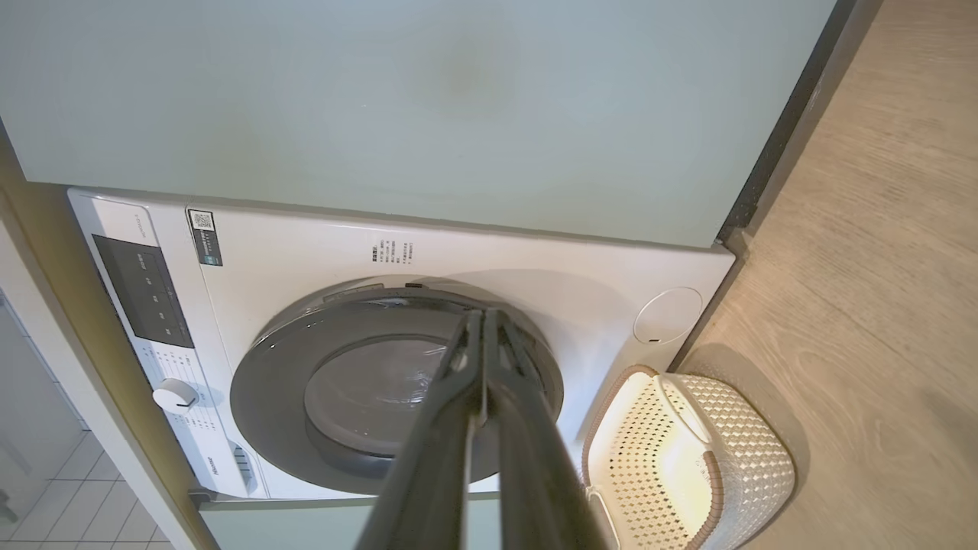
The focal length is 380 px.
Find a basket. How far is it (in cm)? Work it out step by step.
Location: (688, 461)
Opposite edges: (582, 457), (789, 457)
Size in pixels = 789 - 582 = 207 px
True size ≈ 31.6 cm
Distance = focal length * true size / size in pixels = 380 * 31.6 / 207 = 58.0 cm
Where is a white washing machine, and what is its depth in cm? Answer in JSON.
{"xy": [290, 306], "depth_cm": 46.2}
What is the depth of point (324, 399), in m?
0.585
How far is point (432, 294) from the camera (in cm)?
44.5
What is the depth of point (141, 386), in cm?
52.1
